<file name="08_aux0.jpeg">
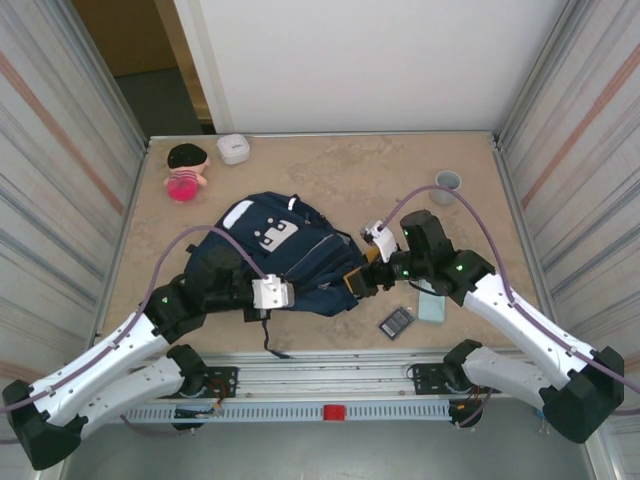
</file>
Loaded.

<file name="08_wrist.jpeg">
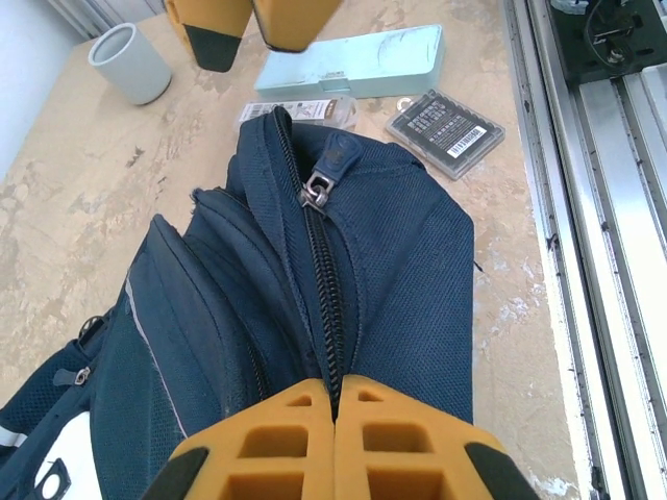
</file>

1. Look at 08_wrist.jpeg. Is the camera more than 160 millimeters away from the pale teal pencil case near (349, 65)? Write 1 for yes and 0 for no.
1
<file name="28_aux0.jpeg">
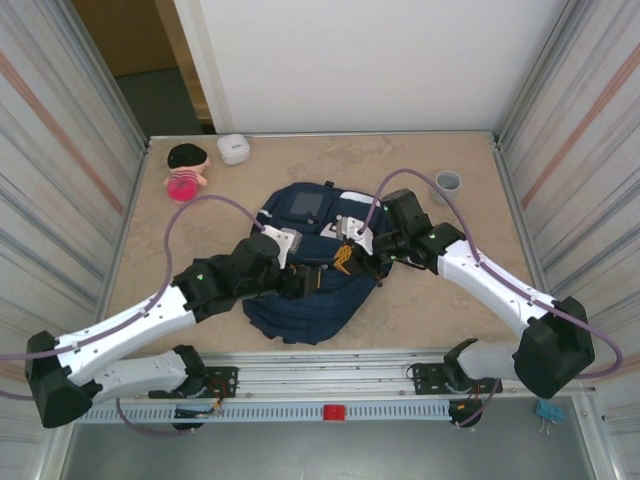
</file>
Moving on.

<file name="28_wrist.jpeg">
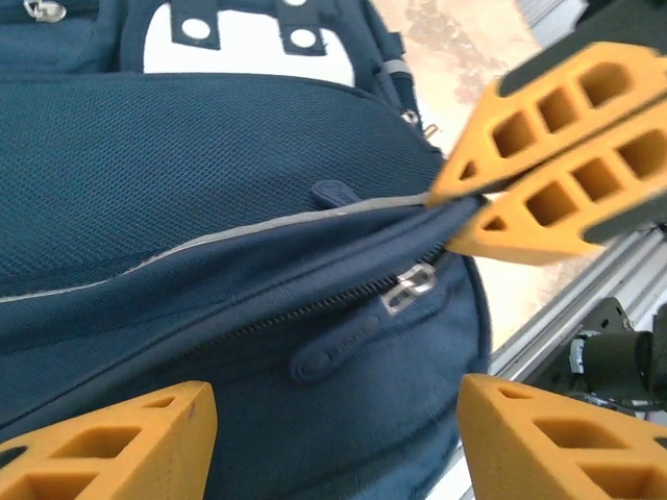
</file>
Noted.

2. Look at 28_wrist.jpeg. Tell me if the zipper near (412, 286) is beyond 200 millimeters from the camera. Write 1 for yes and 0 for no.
0
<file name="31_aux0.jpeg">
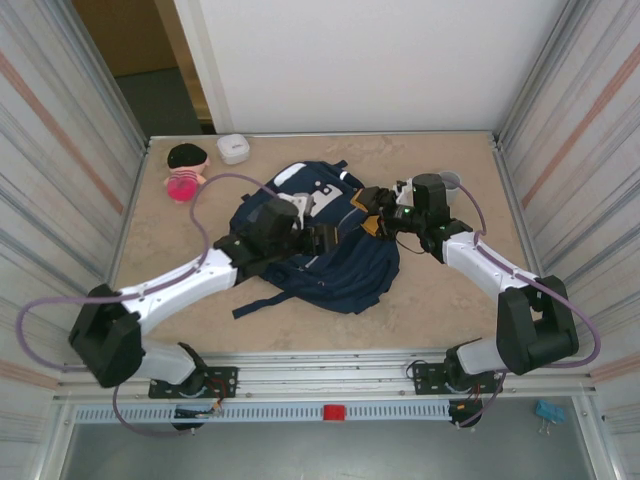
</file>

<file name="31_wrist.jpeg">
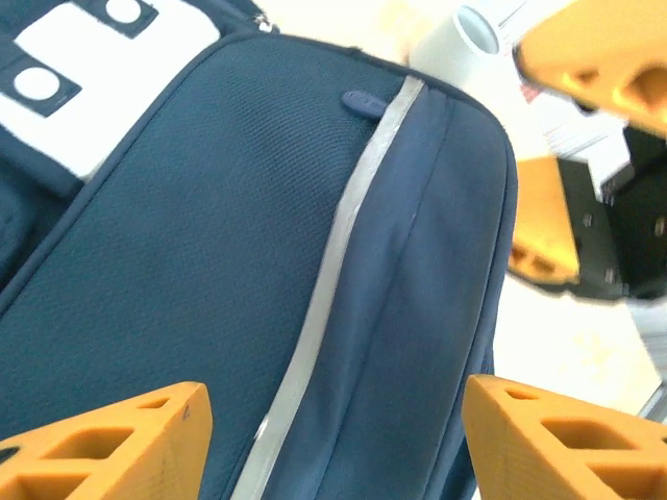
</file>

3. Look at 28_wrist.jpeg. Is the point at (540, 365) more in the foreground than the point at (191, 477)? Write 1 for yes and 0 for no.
0
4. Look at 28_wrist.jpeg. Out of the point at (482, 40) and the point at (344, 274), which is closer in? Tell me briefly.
Should be the point at (344, 274).
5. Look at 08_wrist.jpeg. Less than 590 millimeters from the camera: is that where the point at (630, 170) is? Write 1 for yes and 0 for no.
1
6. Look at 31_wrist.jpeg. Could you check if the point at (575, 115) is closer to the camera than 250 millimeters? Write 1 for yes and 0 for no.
0
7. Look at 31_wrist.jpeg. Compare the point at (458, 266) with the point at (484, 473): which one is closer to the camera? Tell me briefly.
That's the point at (484, 473).
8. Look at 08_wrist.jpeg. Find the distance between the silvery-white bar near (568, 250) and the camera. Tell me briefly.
Depth: 274 millimeters.
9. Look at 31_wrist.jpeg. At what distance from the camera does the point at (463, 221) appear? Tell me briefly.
150 millimeters.
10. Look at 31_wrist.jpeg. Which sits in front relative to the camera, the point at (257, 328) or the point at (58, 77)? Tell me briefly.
Going with the point at (257, 328).
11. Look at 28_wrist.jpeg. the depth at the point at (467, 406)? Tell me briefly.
Approximately 90 millimeters.
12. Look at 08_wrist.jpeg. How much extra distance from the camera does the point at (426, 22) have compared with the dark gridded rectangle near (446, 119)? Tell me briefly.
The point at (426, 22) is 80 millimeters farther back.
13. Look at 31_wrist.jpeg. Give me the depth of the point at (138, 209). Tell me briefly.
Close to 153 millimeters.
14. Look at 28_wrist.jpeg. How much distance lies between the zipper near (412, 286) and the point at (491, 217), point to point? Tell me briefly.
My estimate is 29 millimeters.
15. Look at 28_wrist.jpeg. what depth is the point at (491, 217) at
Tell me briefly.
The camera is 106 millimeters from the point at (491, 217).
